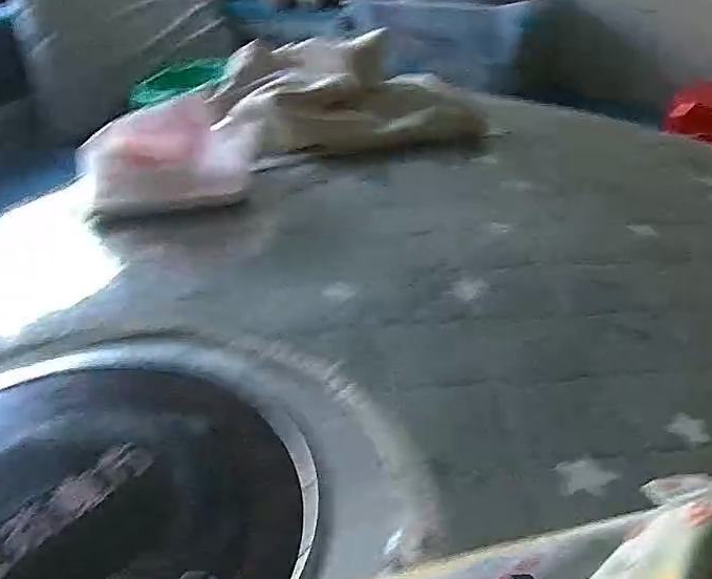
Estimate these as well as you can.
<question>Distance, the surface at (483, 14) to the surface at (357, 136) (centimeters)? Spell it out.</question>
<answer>One hundred fourteen centimetres.</answer>
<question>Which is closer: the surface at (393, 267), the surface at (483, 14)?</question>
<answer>The surface at (393, 267).</answer>
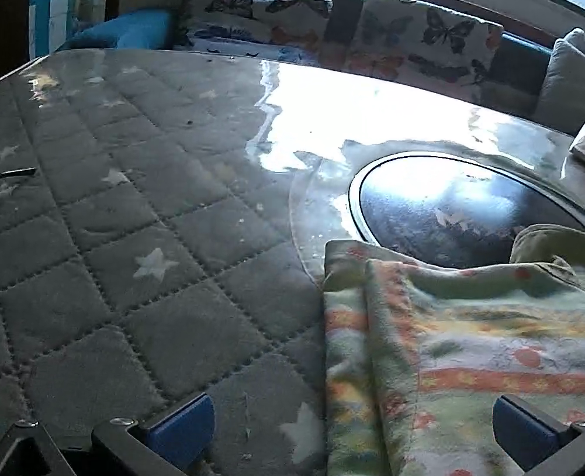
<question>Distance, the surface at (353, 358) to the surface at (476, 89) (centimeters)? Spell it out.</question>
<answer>One hundred eighty-one centimetres.</answer>
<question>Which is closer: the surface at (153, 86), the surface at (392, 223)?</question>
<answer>The surface at (392, 223).</answer>
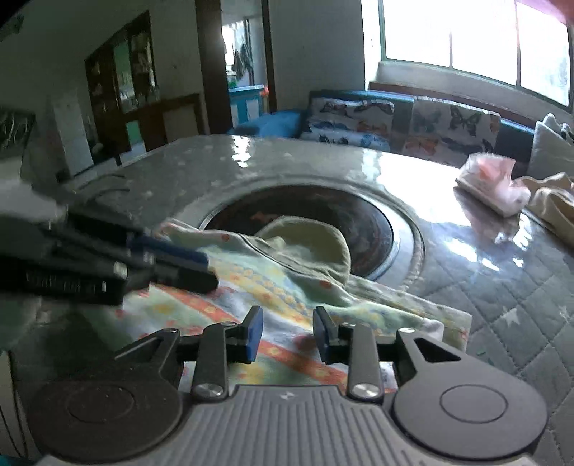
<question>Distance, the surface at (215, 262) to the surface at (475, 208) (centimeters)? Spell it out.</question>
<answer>Thirty-six centimetres.</answer>
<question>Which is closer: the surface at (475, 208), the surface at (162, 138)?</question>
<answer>The surface at (475, 208).</answer>
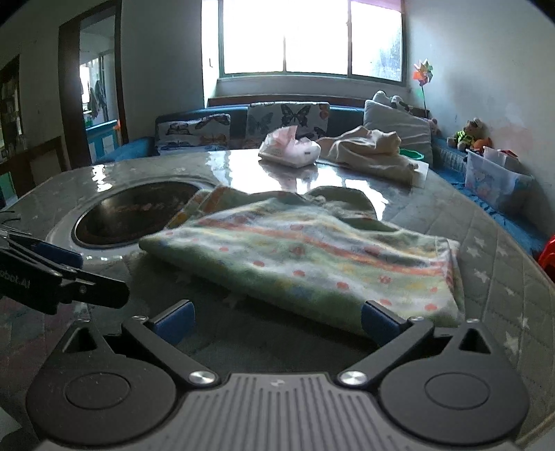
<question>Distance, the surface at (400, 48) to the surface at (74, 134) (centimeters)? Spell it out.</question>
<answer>Three hundred sixty-four centimetres.</answer>
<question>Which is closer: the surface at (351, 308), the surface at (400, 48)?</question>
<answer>The surface at (351, 308).</answer>
